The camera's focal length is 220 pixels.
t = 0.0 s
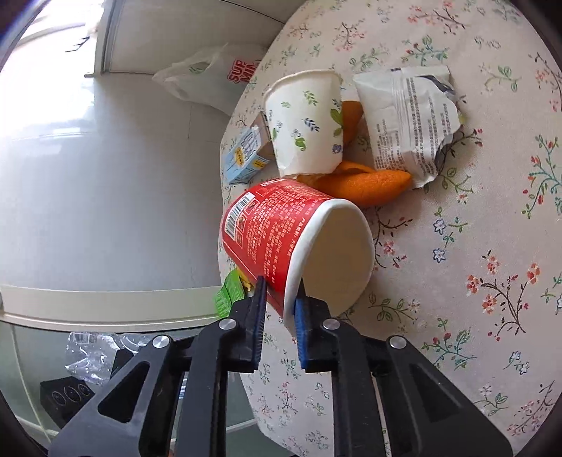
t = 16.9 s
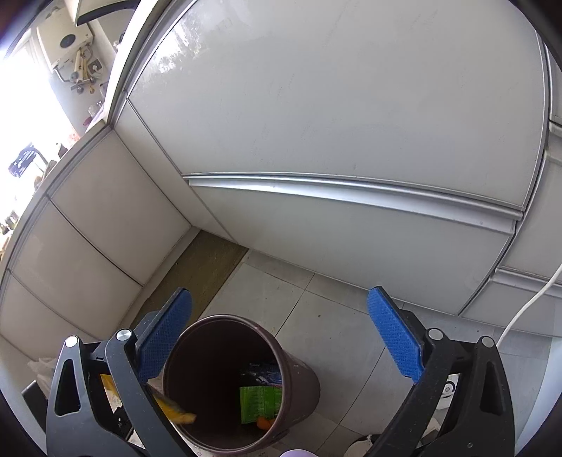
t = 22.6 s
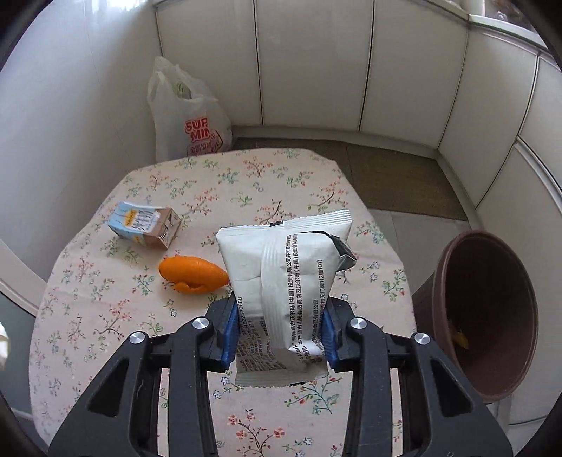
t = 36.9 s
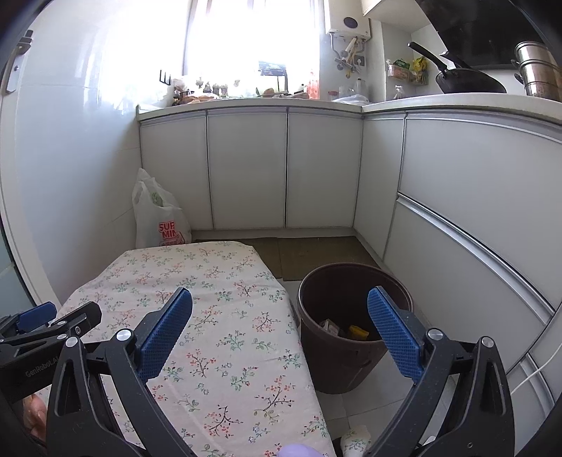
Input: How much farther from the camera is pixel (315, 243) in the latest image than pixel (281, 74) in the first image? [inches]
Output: 38.0
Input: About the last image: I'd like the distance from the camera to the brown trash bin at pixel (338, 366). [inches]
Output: 14.5
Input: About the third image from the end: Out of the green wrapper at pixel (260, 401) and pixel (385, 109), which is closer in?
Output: pixel (385, 109)
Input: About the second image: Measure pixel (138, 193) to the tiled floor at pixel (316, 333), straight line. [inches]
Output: 34.8
